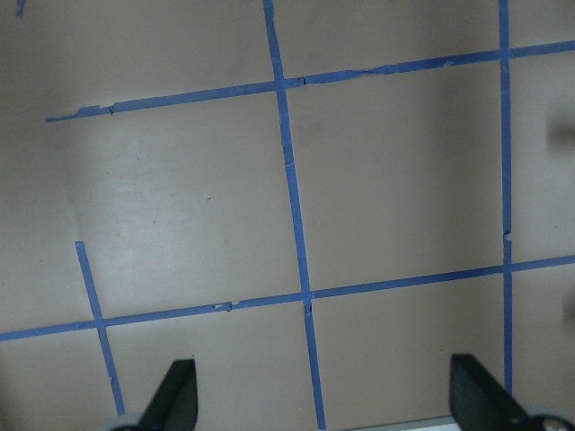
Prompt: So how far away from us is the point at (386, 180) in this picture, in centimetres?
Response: 46.7 cm

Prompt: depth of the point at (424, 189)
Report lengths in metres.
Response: 0.471 m

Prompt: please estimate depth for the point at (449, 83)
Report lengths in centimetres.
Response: 44.4 cm

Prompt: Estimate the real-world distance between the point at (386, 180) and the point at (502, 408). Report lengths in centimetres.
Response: 37.1 cm

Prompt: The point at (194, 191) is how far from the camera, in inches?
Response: 18.3 in

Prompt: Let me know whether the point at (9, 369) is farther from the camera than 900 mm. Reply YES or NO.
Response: NO

